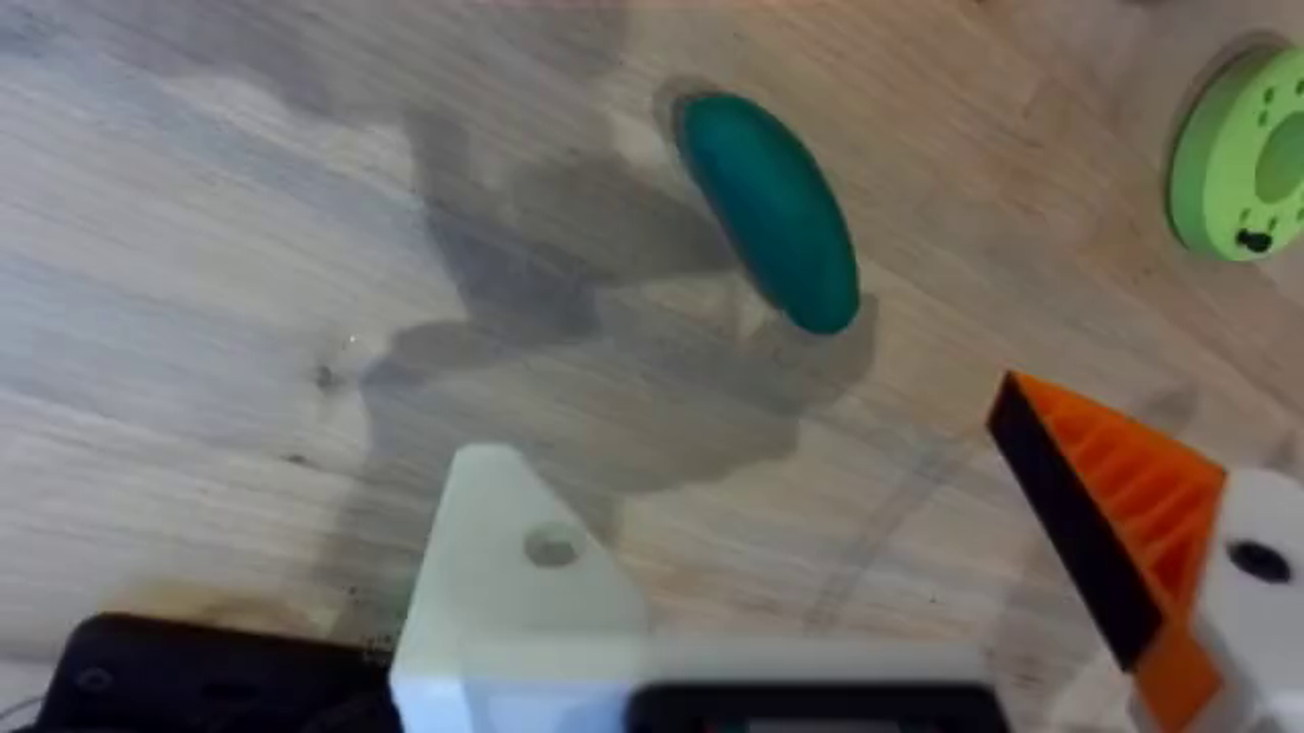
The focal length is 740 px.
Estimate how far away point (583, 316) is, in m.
0.242
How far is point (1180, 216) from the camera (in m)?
0.322
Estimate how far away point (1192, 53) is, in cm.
30.1
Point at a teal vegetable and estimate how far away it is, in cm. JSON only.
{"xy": [754, 165], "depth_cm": 21.8}
